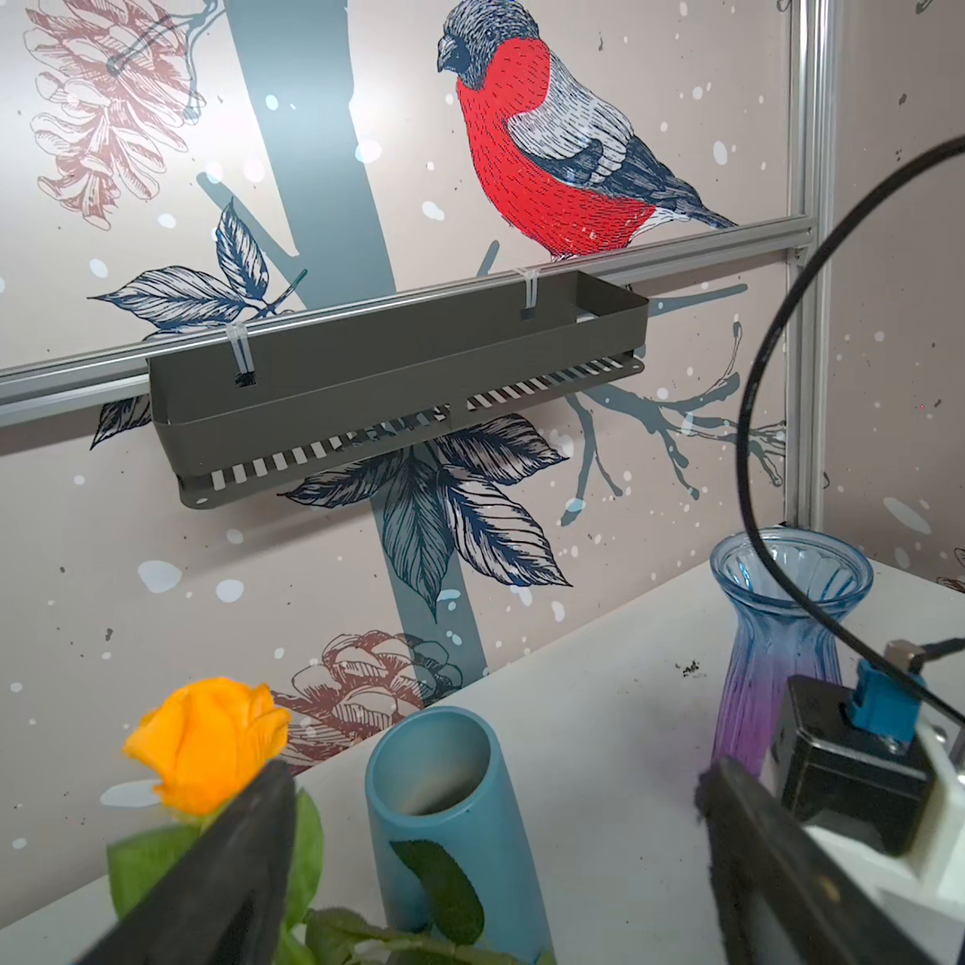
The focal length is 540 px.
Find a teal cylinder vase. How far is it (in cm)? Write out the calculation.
Pixel: (448, 832)
Edge pixels: (374, 859), (522, 825)
Size in the image = √((522 − 374)² + (859 − 825)²) = 152 px
Actual size ≈ 7.6 cm
Depth = focal length × actual size / size in the image = 540 × 7.6 / 152 = 27.0 cm
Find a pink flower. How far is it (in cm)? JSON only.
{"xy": [116, 48], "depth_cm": 41.4}
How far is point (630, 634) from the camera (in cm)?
68.6
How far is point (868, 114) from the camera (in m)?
0.655
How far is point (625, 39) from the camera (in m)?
0.598
